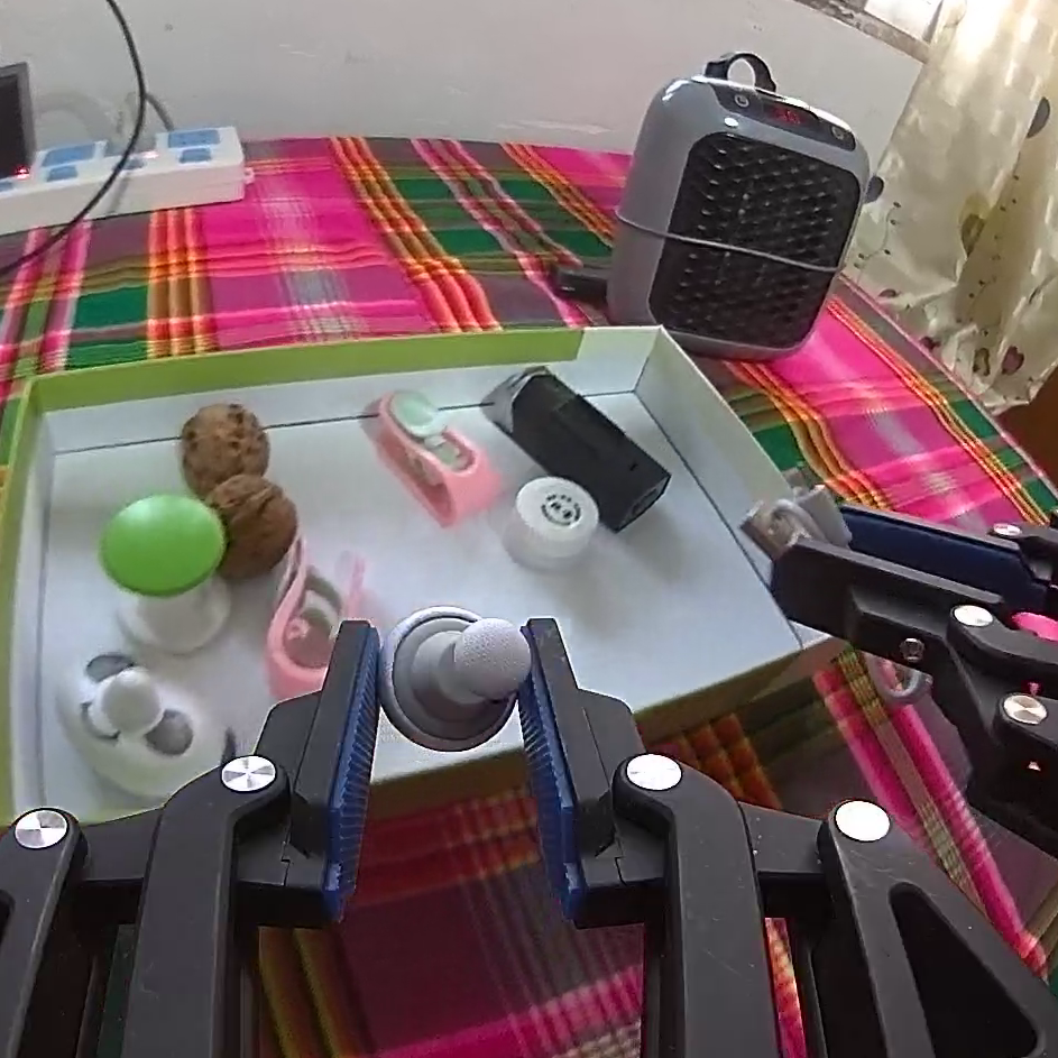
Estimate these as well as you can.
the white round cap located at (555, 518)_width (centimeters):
2.5
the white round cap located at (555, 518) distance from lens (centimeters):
20.8
